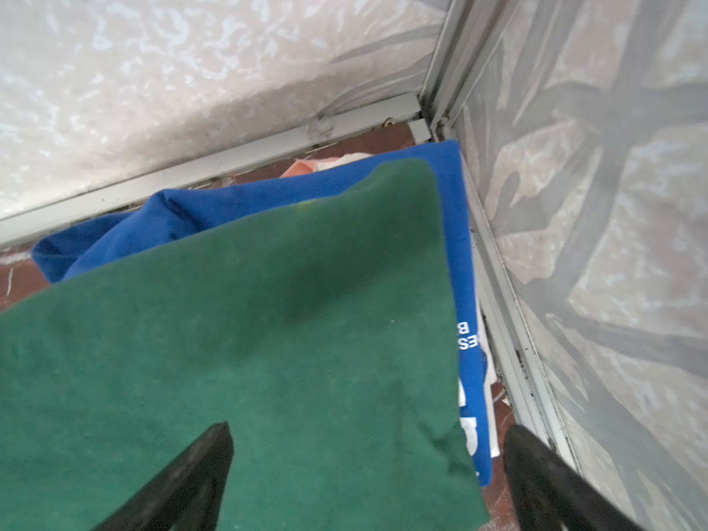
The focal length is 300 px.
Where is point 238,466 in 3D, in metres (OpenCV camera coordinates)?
(-0.054, 0.088, 0.141)

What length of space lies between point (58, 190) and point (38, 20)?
164mm

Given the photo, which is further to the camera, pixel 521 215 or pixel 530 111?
pixel 521 215

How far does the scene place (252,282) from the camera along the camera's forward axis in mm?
121

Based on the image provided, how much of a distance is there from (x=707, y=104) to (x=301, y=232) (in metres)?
0.19

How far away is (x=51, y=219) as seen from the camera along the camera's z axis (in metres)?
0.28

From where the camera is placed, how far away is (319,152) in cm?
29.2

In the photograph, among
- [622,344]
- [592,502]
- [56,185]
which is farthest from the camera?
[56,185]

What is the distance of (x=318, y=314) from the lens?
0.13 meters

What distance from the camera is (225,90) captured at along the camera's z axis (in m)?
0.24

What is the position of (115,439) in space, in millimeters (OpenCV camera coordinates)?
(-99, 67, 127)

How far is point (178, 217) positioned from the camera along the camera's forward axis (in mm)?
187

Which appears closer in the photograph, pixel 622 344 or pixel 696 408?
pixel 696 408

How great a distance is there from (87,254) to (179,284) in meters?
0.10

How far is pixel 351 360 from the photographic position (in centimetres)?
14.1

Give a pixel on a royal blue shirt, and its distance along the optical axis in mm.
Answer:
(453, 193), 190 mm

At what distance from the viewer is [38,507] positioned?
0.13 meters

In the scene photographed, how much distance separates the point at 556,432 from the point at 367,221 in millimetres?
327
